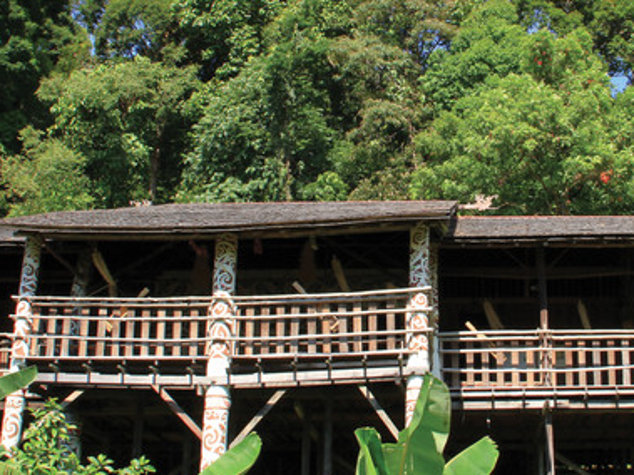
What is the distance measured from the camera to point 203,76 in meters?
41.0

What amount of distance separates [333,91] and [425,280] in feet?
66.4

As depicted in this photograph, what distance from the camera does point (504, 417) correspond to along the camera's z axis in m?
16.4

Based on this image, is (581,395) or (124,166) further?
(124,166)

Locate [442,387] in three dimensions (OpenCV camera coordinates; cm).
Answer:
(89, 107, 763)

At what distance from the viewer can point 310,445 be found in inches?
717

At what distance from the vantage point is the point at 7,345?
54.8ft

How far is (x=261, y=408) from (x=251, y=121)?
18.1 metres

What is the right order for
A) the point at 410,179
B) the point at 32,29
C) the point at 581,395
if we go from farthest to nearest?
the point at 32,29
the point at 410,179
the point at 581,395

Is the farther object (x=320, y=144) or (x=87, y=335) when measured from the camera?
(x=320, y=144)

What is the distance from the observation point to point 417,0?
35296mm

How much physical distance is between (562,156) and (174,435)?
469 inches

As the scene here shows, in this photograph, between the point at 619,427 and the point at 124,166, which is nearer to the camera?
the point at 619,427

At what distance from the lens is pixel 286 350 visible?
1544 cm

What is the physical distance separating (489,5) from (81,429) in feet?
79.1

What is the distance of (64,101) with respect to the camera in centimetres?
3269

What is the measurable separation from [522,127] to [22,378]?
1845 centimetres

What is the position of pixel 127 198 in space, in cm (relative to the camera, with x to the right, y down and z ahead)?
(-585, -124, 3448)

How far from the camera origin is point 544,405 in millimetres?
15112

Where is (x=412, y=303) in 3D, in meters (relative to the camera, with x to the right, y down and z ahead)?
(1.31, 0.91, 14.72)

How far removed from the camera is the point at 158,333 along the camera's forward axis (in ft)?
50.8

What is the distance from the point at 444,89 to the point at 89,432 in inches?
689

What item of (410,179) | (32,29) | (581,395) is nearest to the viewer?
(581,395)
